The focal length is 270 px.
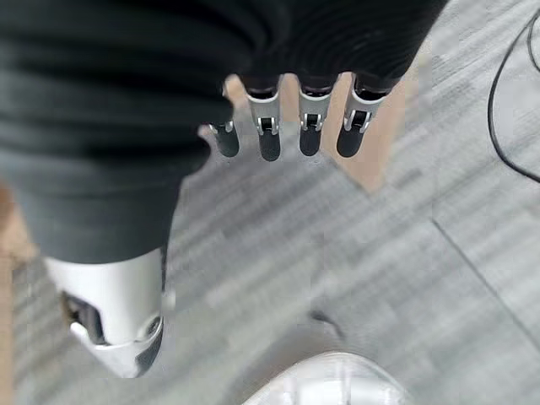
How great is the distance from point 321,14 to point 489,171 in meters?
0.681

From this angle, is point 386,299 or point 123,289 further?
point 386,299

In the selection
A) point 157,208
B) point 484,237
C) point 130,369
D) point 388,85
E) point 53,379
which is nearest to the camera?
point 157,208

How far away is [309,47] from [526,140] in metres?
0.733

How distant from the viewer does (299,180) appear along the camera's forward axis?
0.660m

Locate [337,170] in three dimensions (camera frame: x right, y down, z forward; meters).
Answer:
(0.196, -0.106, 0.640)

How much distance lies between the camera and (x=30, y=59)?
0.129ft

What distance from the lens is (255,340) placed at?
60.6 centimetres

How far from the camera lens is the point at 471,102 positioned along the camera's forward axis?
593mm

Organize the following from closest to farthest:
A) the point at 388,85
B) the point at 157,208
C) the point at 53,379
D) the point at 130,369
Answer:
1. the point at 157,208
2. the point at 130,369
3. the point at 388,85
4. the point at 53,379

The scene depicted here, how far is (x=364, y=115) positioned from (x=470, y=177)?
0.573 meters

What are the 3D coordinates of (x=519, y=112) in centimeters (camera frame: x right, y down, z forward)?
(56.1, -21.9, 56.0)

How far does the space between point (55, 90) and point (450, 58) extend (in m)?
0.840

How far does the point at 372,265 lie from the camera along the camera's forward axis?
0.575 metres

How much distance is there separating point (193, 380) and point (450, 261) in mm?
619

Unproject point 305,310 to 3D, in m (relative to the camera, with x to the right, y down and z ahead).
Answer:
(0.108, 0.213, 0.593)

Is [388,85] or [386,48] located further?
[388,85]

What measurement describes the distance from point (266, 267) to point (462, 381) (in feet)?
1.420

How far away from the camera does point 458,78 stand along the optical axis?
2.009 ft

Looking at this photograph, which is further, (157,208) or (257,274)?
(257,274)

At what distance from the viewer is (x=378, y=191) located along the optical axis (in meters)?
0.604

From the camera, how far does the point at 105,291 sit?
63 mm

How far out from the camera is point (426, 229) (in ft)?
1.840
